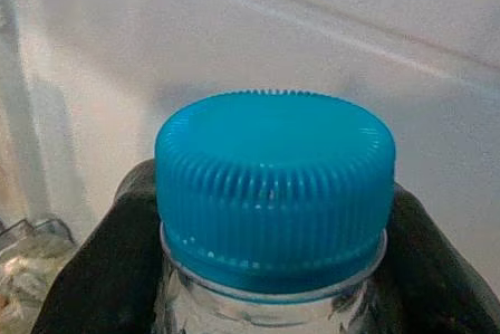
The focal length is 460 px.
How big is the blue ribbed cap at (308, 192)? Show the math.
True size ≈ 3.2 cm
Edge pixels: (157, 192), (392, 192)
Size in the image = 392 − 157 = 235 px
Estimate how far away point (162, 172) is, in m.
0.064
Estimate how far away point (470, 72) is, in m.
0.129
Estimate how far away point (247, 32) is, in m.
0.185
